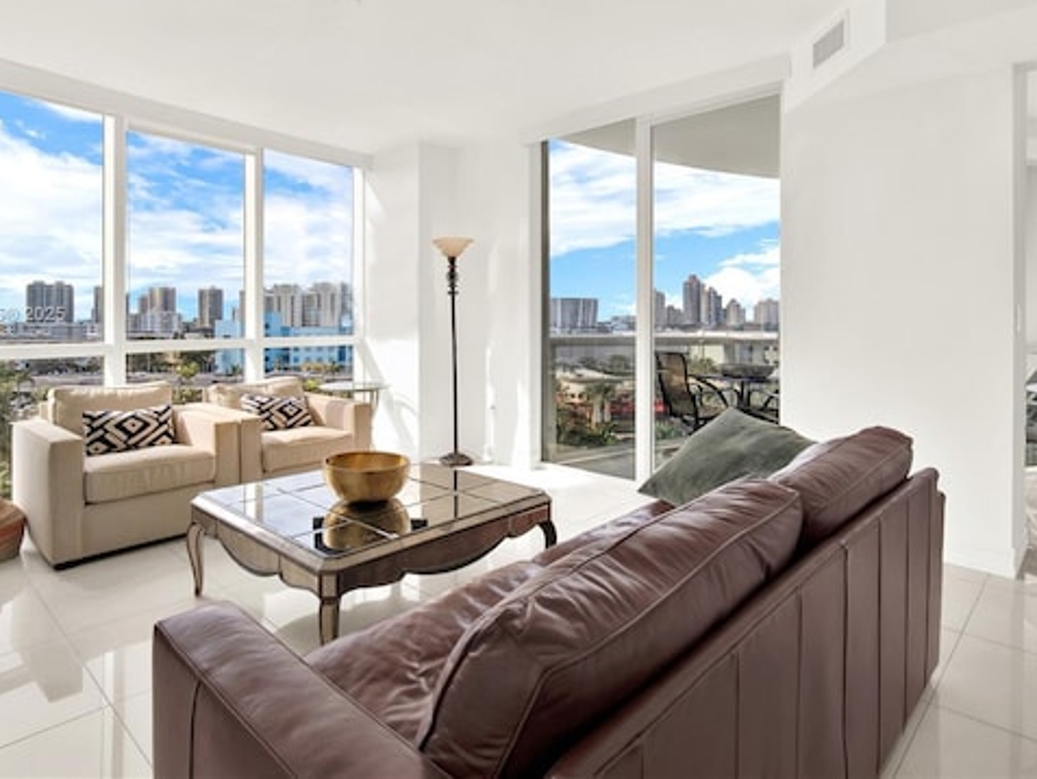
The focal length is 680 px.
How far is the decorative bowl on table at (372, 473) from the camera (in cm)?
244.3
